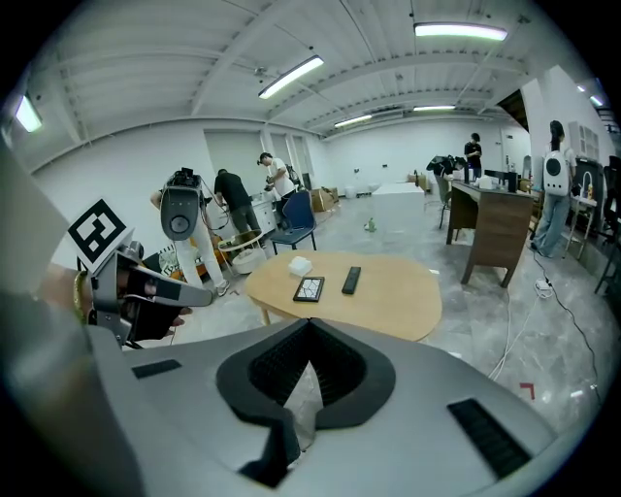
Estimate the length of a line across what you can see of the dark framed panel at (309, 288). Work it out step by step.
Real size: about 11.3 cm
Edges: (296, 288), (321, 289)
Size in pixels = sqrt((321 - 296)^2 + (289 - 288)^2) = 25 px
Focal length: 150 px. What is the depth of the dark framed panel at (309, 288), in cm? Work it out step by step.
Depth = focal length * real size / size in pixels = 150 * 11.3 / 25 = 67.8 cm
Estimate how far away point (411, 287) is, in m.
0.498
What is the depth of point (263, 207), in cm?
292.3
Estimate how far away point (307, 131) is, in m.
4.213
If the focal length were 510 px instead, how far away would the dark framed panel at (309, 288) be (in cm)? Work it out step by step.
Depth = focal length * real size / size in pixels = 510 * 11.3 / 25 = 230.5 cm
